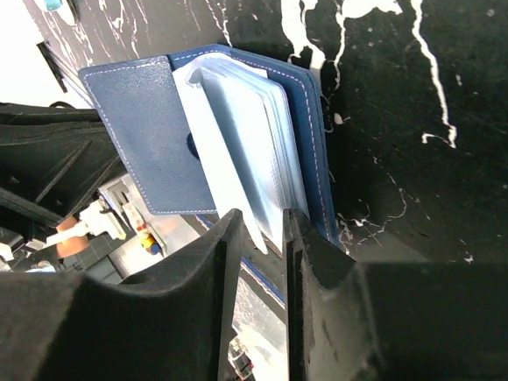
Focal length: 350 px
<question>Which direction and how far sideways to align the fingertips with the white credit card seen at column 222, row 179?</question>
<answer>19 millimeters left.</answer>
